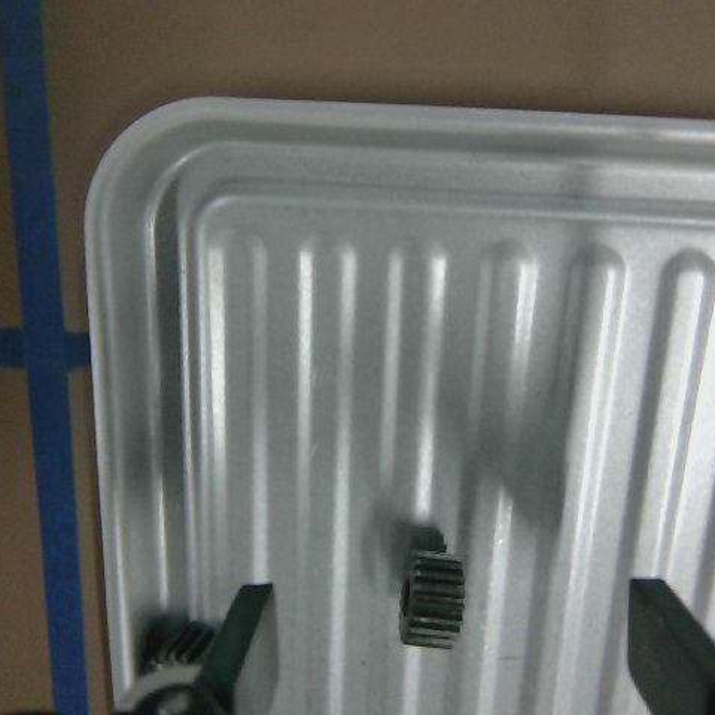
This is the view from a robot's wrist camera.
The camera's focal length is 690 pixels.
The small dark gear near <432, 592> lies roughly 0.3 in from the fingertips.
